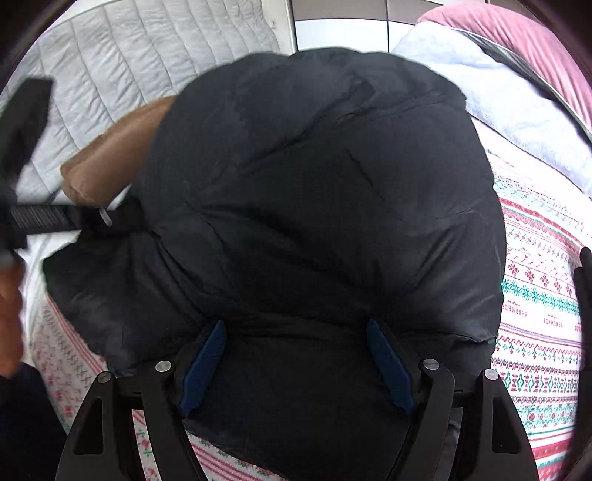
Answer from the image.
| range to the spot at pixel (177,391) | 2.5 inches. |
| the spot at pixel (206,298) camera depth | 4.4 inches. |
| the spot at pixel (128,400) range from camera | 2.2 inches. |
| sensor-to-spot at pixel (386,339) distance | 3.6 inches. |
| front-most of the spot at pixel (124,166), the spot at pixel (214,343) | The spot at pixel (214,343). |
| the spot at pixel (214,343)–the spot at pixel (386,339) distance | 3.0 inches. |
